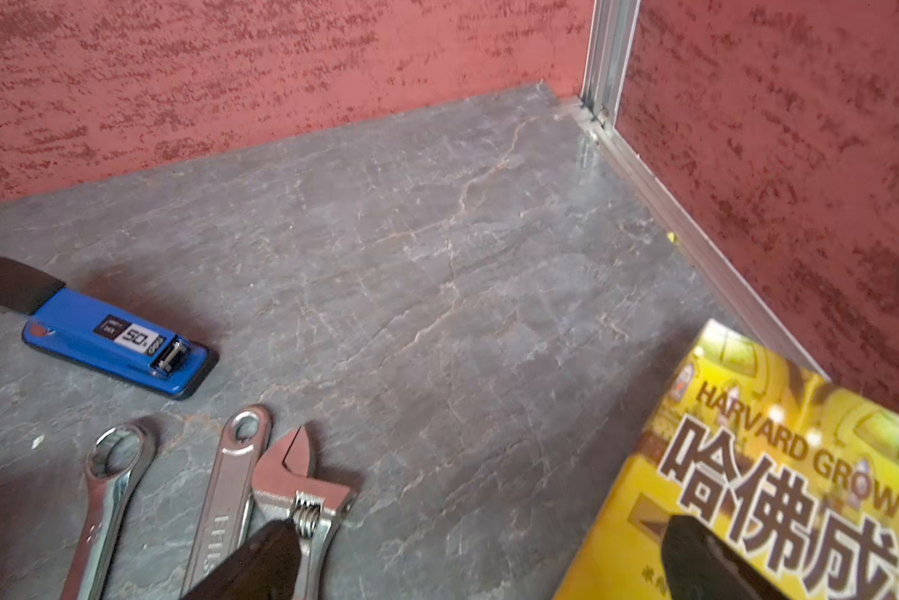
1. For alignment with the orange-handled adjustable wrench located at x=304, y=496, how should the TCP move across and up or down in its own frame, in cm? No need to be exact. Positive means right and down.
[-9, 8]
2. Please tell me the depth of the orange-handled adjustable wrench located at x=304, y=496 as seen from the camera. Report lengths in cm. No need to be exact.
20
